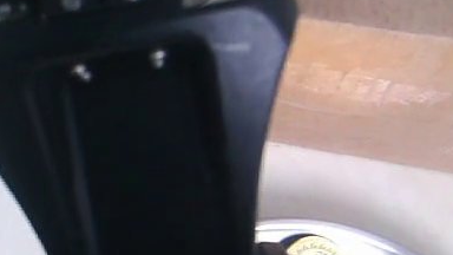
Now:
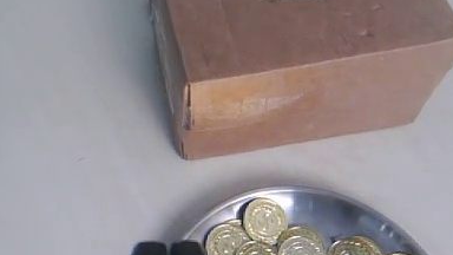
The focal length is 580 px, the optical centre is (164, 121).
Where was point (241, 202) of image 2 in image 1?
[290, 231]
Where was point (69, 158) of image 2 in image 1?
hidden
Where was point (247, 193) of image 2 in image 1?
[301, 219]
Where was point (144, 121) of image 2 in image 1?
hidden
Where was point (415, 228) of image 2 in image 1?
out of view
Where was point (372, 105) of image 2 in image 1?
out of view
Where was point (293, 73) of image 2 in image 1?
out of view
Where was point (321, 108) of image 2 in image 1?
out of view
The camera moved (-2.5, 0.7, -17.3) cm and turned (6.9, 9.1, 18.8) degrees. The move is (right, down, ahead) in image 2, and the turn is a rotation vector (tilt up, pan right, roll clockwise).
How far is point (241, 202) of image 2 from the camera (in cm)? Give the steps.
Same point in image 1: (290, 231)
Lens distortion: small
Without the rotation = (290, 231) rotated by (-6.9, -9.1, -18.8) degrees = (239, 268)
Disparity in y = 268 - 202 = 66 px
Pixels from centre = 268 - 121 = 147 px
Depth = (focal length * move down - pixels from centre * move ahead) / disparity = (580 * 0.7 - 147 * (-17.3)) / 66 = (406 - (-2543.1)) / 66 = 2949.1 / 66 = 44.7 cm
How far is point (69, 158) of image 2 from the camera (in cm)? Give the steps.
Same point in image 1: hidden, so can't triangulate
Depth by eye: about 48.0 cm
